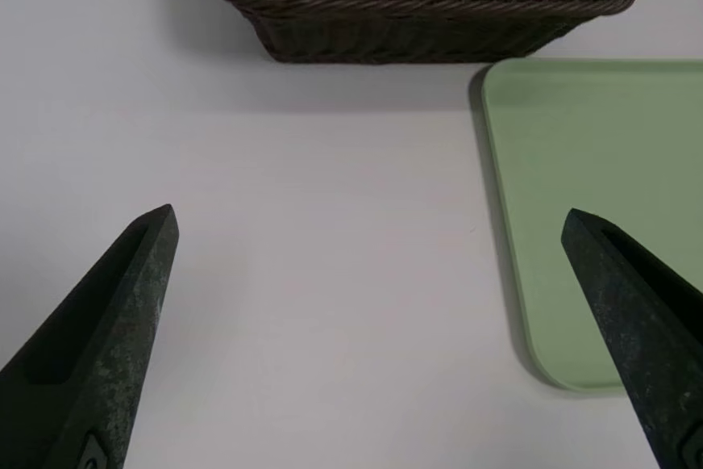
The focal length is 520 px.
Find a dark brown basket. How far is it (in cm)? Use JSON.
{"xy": [383, 35], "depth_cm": 38.6}
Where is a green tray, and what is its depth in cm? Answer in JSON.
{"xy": [694, 149], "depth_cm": 42.0}
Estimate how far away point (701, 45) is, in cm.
47.0
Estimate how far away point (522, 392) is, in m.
0.337
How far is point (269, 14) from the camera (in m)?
0.333
